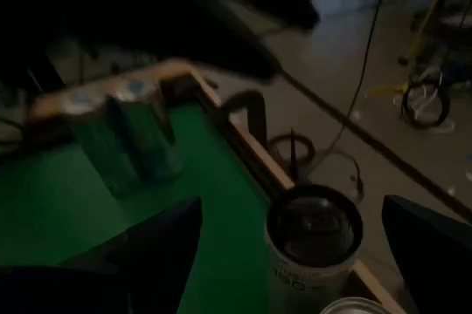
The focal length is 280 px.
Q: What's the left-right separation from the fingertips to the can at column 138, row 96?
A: Left: 14.0 cm
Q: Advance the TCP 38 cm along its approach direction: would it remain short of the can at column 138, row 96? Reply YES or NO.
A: NO
